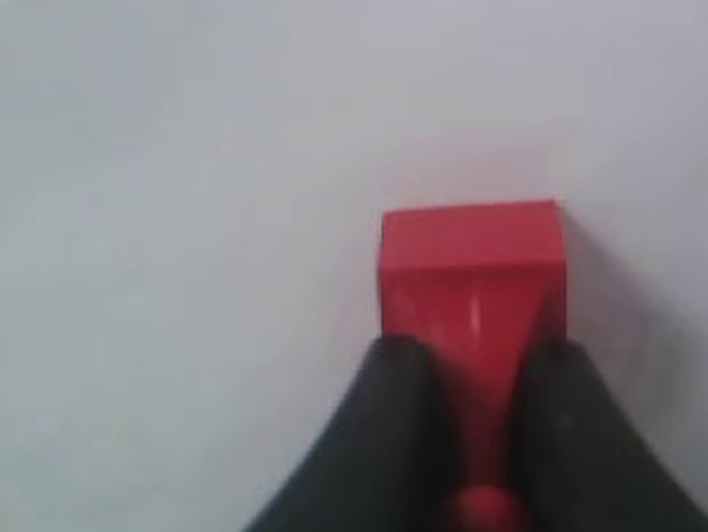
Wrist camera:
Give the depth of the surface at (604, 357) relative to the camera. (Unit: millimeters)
The surface at (604, 357) sits about 164 mm away.
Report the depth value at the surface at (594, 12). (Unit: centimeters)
Somewhere near 14 cm.
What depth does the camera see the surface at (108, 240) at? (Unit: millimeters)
Somewhere near 161 mm.
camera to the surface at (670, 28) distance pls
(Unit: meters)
The camera is 0.15 m from the surface at (670, 28).
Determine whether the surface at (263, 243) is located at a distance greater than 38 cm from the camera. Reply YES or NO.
NO.
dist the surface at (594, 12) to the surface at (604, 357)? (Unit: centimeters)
That's roughly 5 cm.
